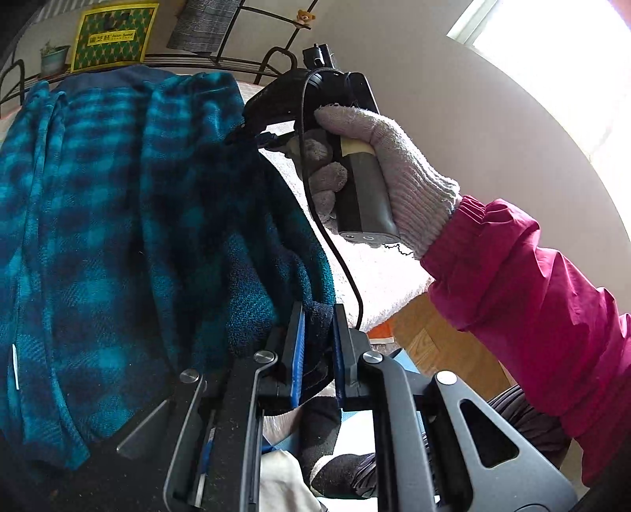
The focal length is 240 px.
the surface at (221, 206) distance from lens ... 7.1 inches
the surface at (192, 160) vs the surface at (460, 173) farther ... the surface at (460, 173)
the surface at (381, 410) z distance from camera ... 2.1 inches
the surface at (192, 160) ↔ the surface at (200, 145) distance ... 0.9 inches
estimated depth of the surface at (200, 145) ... 8.5 inches
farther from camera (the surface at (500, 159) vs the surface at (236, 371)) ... the surface at (500, 159)
